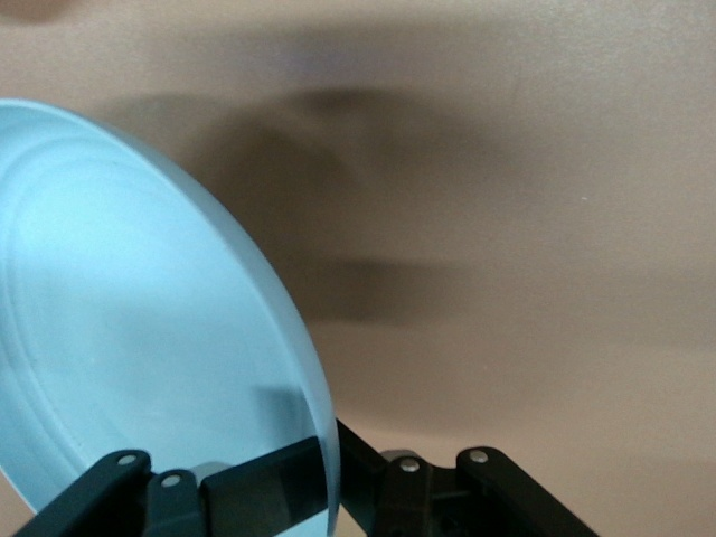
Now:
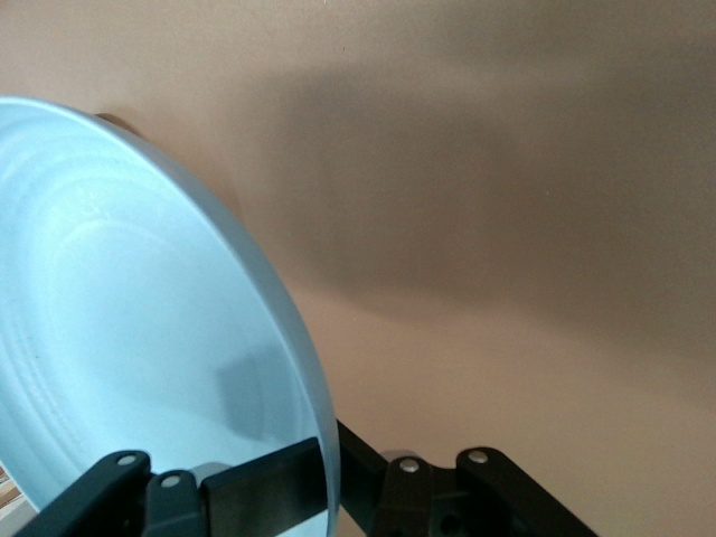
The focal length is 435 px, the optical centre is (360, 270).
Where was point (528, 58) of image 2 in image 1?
[195, 140]
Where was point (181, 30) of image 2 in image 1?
out of view
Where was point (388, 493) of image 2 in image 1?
on the gripper
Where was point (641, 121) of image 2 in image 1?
[318, 208]
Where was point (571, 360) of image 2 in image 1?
hidden
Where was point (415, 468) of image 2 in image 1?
on the gripper
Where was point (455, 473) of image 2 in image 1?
on the gripper
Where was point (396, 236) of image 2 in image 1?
hidden
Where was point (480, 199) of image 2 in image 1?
hidden
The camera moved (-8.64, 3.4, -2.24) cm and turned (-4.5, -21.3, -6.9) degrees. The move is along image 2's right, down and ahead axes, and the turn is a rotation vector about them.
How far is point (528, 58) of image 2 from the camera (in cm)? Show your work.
Same point in image 1: (195, 140)
Lens distortion: small
Corrected for the turn = (195, 140) rotated by (4.5, 21.3, 6.9) degrees = (380, 102)
Shift in x = 380 − 528 = -148 px
Pixels from centre = 380 − 360 = 20 px
Depth = (focal length × move right − pixels from centre × move ahead) ÷ shift = (435 × (-8.64) − 20 × (-2.24)) ÷ (-148) = (-3758.4 − (-44.8)) ÷ (-148) = -3713.6 ÷ (-148) = 25.1 cm
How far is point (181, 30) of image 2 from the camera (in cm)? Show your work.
Same point in image 1: out of view, so can't triangulate
Estimated depth ≈ 38.1 cm
